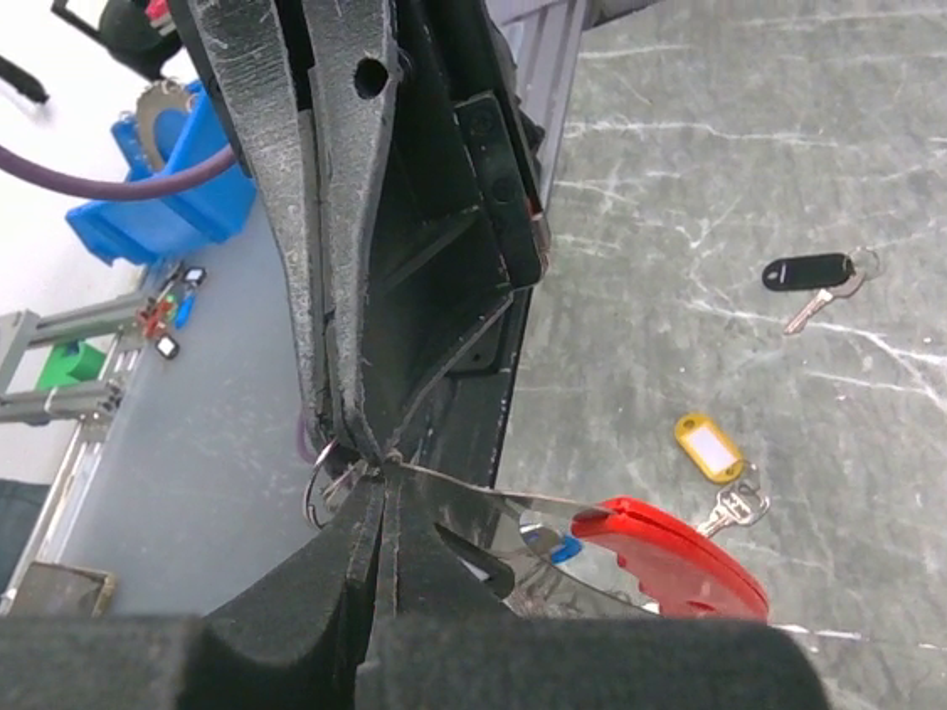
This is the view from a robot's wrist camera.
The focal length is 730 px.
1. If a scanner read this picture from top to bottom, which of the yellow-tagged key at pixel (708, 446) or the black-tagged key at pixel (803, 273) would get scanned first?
the black-tagged key
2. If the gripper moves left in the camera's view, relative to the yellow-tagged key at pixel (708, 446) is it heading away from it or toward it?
away from it
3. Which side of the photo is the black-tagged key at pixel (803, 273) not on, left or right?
left
